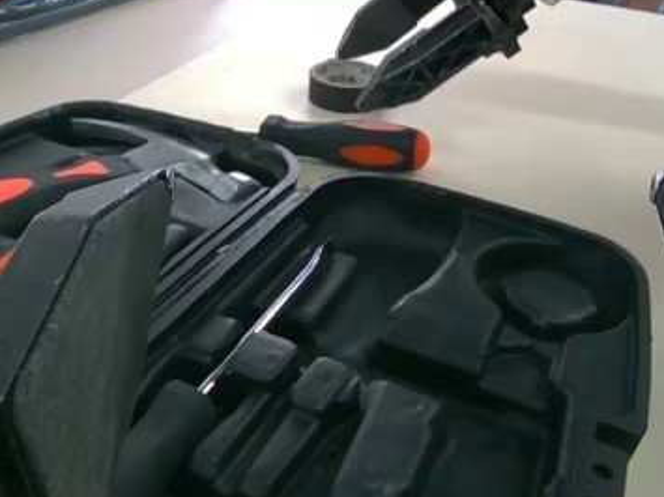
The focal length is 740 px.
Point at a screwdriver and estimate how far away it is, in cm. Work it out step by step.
Position in the image: (180, 417)
Edge pixels: (157, 393), (210, 428)
Size in the image = √((210 - 157)² + (428 - 393)²) = 64 px
Actual size ≈ 1.8 cm
Distance from the camera = focal length · actual size / size in the image = 740 · 1.8 / 64 = 20.8 cm
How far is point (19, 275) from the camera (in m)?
0.069
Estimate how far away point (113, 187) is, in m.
0.090
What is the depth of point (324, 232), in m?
0.303
